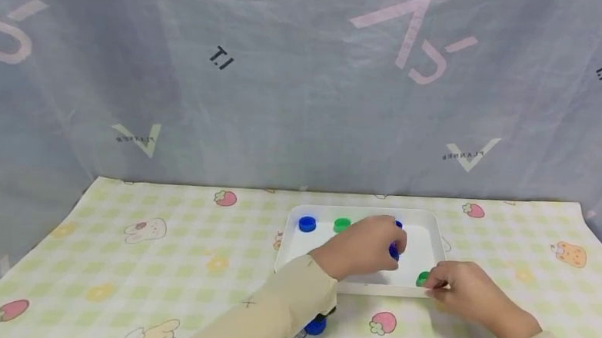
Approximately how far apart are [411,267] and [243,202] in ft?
1.191

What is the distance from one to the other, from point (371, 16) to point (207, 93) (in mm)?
291

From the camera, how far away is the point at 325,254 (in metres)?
0.422

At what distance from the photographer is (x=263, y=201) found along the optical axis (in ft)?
2.513

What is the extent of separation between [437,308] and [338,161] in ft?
1.110

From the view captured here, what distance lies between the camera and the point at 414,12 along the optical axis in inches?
19.16

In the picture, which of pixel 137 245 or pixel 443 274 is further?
pixel 137 245

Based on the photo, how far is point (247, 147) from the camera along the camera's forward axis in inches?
27.60

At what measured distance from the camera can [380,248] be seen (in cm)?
45.7

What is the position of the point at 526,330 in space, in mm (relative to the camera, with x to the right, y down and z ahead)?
(256, 206, 379)

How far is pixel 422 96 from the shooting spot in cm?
58.3

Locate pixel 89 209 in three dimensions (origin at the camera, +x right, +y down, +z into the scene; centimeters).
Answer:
(-39.0, 8.5, 76.3)

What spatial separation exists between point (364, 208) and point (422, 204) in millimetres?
129

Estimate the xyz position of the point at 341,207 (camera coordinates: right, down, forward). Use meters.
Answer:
(0.083, 0.088, 0.736)

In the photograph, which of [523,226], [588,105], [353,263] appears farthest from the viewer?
[523,226]

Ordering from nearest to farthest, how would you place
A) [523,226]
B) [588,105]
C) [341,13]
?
[341,13], [588,105], [523,226]

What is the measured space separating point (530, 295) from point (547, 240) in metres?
0.166

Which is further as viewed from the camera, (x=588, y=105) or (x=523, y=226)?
(x=523, y=226)

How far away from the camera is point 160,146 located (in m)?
0.748

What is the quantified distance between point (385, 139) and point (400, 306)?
0.315 metres

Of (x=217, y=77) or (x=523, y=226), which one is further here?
(x=523, y=226)

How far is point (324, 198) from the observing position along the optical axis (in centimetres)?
76.2

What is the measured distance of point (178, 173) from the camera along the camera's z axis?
0.784m
